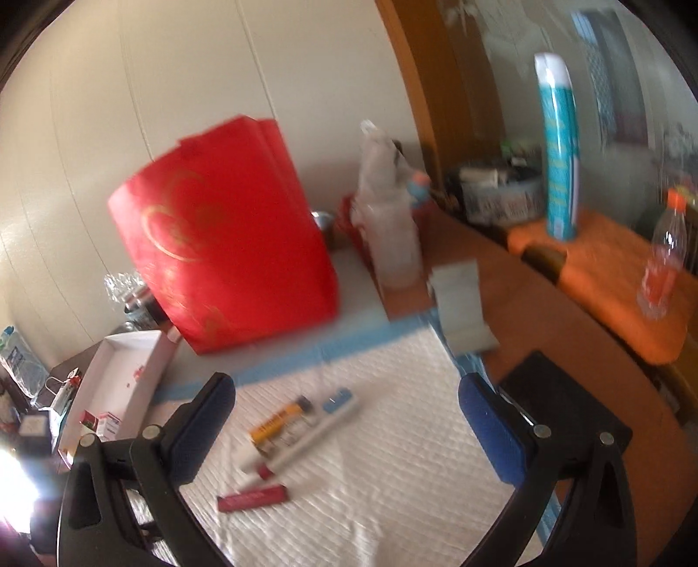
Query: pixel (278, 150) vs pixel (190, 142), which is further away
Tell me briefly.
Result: In this photo, of pixel (278, 150) and pixel (190, 142), the more distant one is pixel (278, 150).
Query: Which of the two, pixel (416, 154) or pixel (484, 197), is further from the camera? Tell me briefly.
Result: Of the pair pixel (416, 154) and pixel (484, 197), the one farther out is pixel (416, 154).
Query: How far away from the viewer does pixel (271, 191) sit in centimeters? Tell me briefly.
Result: The distance from the camera to pixel (271, 191) is 27.5 cm.
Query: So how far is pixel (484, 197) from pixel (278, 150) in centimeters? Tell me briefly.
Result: A string stretched from pixel (484, 197) to pixel (278, 150) would measure 39.5 cm.
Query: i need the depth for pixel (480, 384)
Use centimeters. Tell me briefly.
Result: In camera coordinates, pixel (480, 384) has a depth of 9.3 cm.
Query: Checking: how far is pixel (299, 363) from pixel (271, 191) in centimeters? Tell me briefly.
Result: The Euclidean distance from pixel (299, 363) to pixel (271, 191) measures 21.5 cm.
